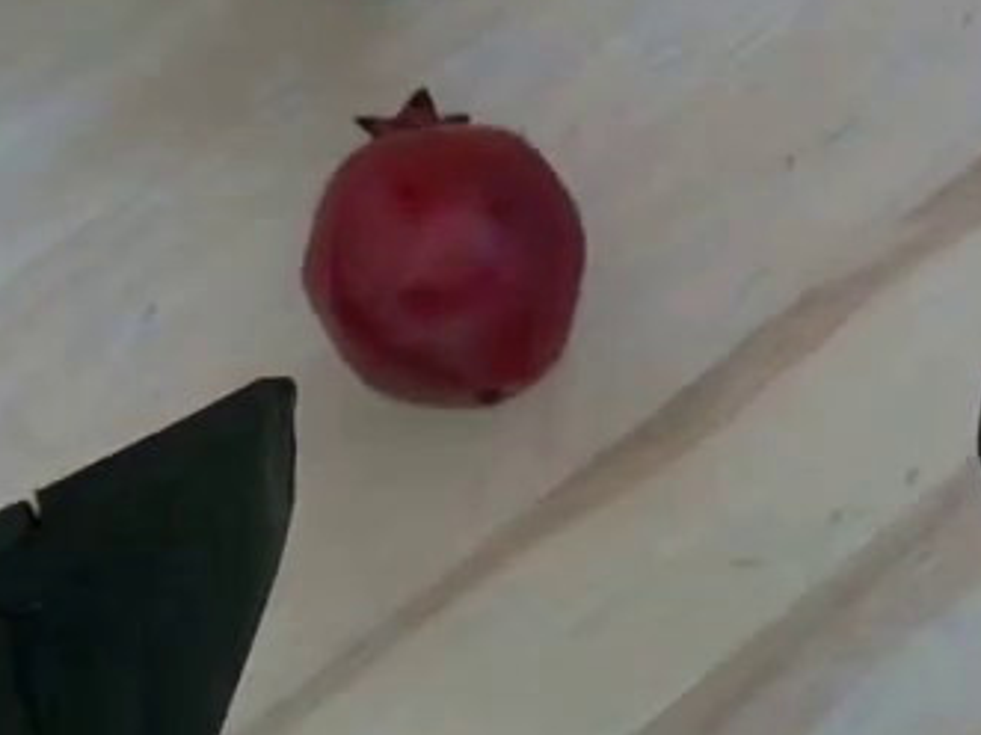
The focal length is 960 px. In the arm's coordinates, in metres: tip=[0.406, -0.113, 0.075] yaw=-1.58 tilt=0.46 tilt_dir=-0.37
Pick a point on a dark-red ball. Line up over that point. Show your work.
Dark-red ball: pixel (446, 262)
Going straight down, the gripper lands at: (553, 380)
Offset right in the picture ≈ -0.019 m
Offset up in the picture ≈ 0.020 m
Picture right, in the arm's axes = (cos(yaw), sin(yaw)) = (cos(-1.58), sin(-1.58)) = (-0.009, -1.000)
Picture up, in the arm's axes = (-sin(yaw), cos(yaw)) = (1.000, -0.009)
Move = offset right * picture right + offset up * picture up = -0.019 * (-0.009, -1.000) + 0.020 * (1.000, -0.009) = (0.020, 0.019) m
Target = tip + move = (0.406, -0.113) + (0.020, 0.019) = (0.426, -0.094) m
Distance to move = sqrt(0.020^2 + 0.019^2) = 0.028 m
Lined up already (within 0.02 m)? 0.028 >= 0.02, so no
